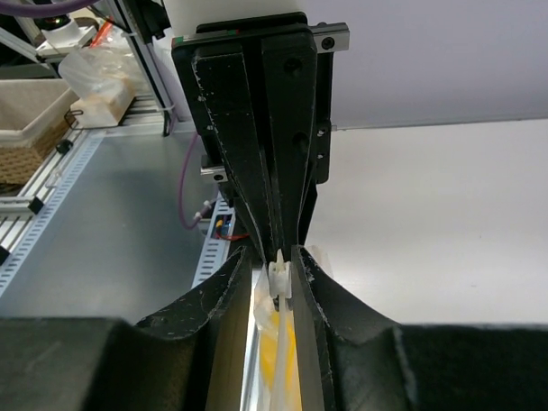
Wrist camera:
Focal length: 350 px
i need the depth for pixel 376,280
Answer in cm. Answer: 50.6
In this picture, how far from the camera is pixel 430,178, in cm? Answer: 61.0
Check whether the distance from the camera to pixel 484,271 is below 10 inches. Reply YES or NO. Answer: NO
